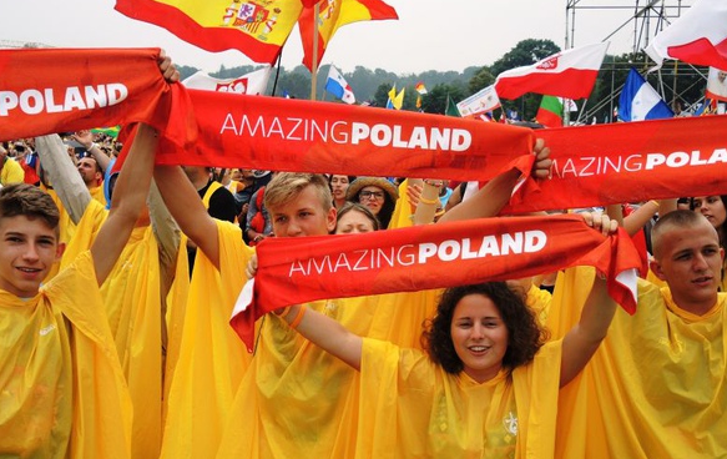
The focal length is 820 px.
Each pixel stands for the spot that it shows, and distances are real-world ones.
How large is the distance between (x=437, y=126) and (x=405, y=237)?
59 centimetres

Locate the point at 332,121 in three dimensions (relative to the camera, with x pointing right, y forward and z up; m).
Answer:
(-0.13, 3.32, 0.44)

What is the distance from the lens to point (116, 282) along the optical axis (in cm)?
487

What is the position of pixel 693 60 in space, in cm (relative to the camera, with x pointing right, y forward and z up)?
(229, 570, 117)

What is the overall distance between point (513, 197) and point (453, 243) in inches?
20.0

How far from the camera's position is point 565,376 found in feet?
9.80

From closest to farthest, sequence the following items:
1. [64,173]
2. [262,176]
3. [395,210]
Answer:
1. [64,173]
2. [395,210]
3. [262,176]

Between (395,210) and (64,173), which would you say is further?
(395,210)

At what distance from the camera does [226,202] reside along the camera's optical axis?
6.29m

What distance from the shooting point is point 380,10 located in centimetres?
728

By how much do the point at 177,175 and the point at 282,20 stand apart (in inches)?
105

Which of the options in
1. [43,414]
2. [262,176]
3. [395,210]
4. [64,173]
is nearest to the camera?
[43,414]

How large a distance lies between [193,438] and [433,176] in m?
1.46

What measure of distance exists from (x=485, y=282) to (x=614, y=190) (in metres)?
0.71

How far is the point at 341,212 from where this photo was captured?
3.91 m

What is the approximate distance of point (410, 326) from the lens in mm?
3344

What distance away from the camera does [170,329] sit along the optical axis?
4512 mm

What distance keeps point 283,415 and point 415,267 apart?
0.80 meters

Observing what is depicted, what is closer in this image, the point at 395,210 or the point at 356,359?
the point at 356,359

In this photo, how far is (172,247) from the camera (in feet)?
15.8

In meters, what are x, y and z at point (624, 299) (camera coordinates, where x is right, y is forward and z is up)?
(0.88, 2.76, -0.24)

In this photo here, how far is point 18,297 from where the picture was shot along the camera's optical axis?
295cm
